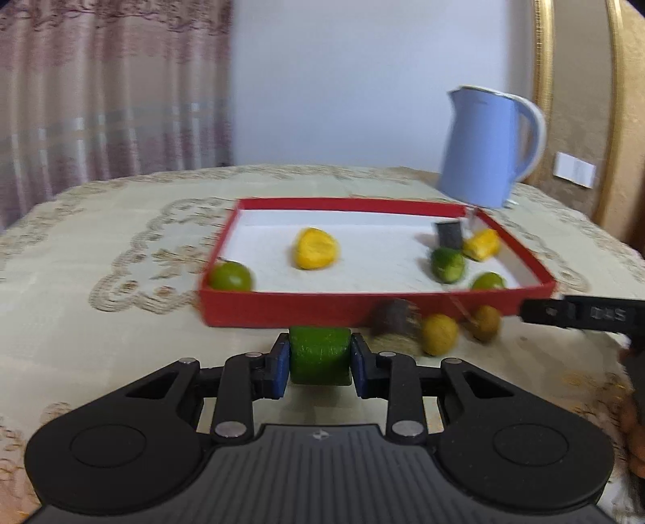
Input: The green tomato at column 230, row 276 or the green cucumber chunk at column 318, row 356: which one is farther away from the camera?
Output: green tomato
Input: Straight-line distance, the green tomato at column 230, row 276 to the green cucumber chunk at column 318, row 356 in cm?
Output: 11.0
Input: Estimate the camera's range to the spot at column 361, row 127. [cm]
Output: 115.0
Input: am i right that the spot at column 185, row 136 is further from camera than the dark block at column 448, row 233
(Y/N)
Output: Y
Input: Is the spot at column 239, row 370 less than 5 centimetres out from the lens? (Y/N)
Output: N
